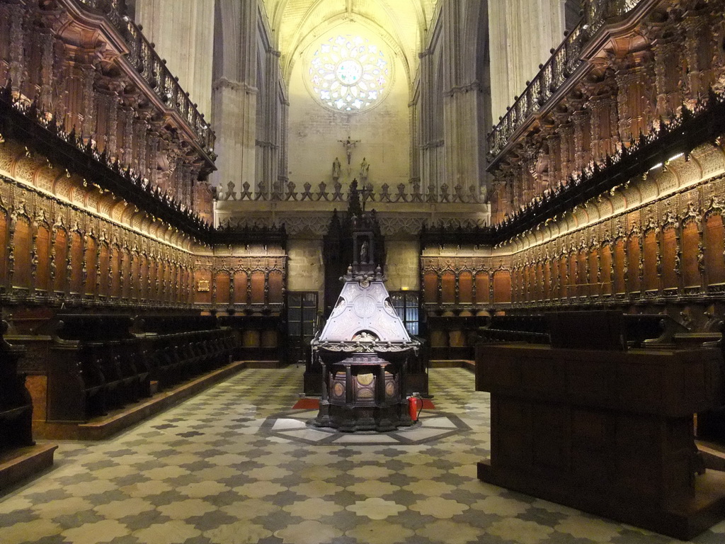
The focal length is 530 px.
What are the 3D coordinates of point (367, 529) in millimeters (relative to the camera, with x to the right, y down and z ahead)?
(33, 1583, 3270)

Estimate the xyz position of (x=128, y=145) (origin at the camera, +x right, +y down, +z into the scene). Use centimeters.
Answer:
(-549, -297, 1248)

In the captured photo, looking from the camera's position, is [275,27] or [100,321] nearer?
[100,321]

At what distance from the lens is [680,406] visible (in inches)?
120

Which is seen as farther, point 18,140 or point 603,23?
point 603,23

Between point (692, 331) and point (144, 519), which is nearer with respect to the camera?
point (144, 519)

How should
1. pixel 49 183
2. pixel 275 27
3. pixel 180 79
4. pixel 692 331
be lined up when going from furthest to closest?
pixel 275 27 → pixel 180 79 → pixel 49 183 → pixel 692 331

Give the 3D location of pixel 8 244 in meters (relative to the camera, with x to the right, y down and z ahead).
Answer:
(-5.00, -0.39, 7.52)

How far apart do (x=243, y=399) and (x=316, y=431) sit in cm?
307

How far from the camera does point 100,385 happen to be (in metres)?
6.08

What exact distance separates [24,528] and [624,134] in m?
10.5

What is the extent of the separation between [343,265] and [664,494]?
14.2 metres

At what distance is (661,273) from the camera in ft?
28.2

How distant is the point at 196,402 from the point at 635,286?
7839 millimetres

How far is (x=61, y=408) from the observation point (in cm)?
582

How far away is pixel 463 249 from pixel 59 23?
1283cm

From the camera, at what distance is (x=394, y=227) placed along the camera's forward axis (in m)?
18.4

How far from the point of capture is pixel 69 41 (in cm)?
973

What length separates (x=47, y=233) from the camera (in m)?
8.66

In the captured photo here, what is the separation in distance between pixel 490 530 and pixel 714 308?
553 cm

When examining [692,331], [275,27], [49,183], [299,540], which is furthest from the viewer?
[275,27]

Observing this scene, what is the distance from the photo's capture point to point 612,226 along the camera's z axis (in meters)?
10.4

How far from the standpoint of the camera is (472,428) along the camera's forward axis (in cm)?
657
